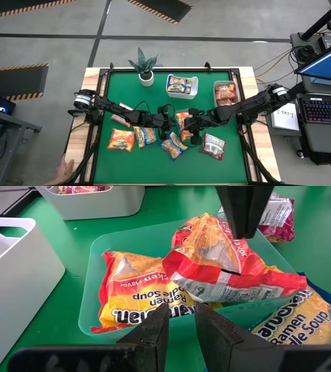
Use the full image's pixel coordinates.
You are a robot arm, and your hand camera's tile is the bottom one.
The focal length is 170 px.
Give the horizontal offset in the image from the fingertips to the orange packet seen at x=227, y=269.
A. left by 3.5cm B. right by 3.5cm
B.
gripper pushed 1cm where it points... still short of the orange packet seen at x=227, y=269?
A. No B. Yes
B.
